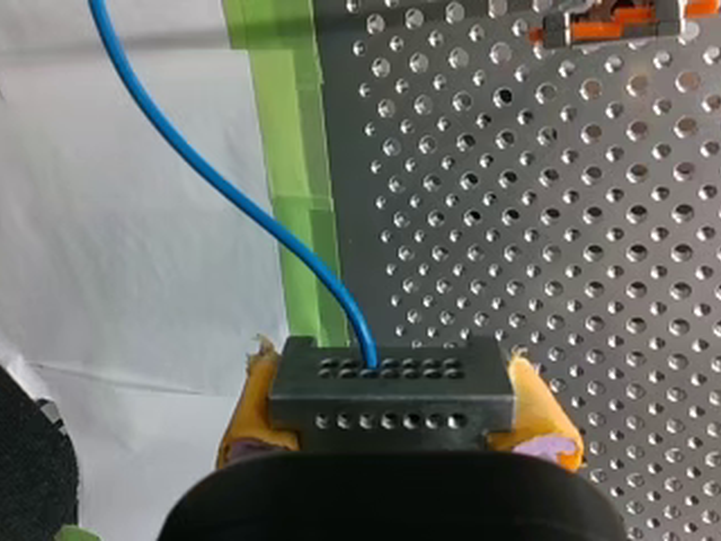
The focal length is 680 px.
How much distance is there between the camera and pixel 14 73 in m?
0.441

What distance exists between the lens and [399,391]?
114mm

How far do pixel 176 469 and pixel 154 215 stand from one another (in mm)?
223

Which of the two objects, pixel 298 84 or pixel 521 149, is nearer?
pixel 521 149

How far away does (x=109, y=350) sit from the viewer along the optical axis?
53.7cm

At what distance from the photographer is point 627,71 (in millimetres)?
302

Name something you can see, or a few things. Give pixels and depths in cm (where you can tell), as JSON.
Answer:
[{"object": "stiff connector", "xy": [395, 382], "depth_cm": 11.6}, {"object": "blue cable", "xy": [226, 190]}]

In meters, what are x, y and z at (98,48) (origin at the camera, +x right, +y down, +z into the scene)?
(-0.153, -0.130, 0.407)

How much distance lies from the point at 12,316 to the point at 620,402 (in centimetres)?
47.2

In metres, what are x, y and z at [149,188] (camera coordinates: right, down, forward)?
(-0.134, -0.052, 0.439)

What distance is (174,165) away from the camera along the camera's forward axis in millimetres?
422

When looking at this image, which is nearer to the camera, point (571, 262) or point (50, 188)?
point (571, 262)

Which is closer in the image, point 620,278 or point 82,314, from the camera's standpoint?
point 620,278

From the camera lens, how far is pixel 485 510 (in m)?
0.077

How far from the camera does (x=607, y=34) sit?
0.514 ft

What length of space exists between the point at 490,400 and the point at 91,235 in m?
0.429

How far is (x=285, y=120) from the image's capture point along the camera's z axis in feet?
1.234

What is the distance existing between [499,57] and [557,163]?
5.8 cm
